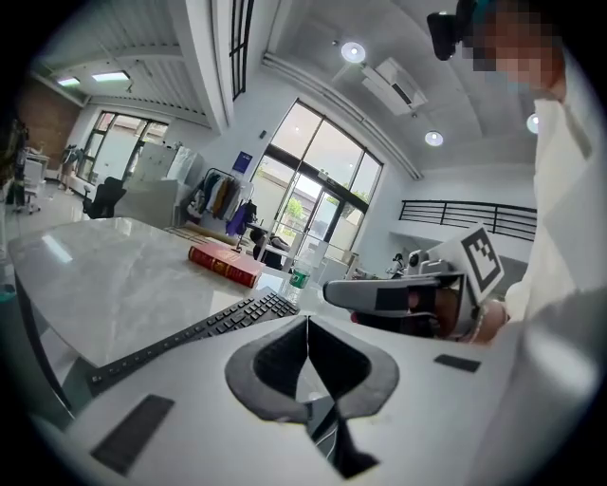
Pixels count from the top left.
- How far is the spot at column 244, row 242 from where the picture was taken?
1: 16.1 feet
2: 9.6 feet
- 2: 9.6 feet
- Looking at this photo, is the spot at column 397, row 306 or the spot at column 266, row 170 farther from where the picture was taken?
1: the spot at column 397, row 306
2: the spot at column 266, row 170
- 2: the spot at column 266, row 170
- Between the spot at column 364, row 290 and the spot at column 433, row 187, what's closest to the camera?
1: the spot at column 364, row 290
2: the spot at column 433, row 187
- 1: the spot at column 364, row 290
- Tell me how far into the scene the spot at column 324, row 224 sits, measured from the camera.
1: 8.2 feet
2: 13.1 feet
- 2: 13.1 feet
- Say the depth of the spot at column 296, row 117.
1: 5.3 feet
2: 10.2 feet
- 2: 10.2 feet
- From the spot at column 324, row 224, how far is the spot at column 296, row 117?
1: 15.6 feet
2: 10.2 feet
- 2: 10.2 feet
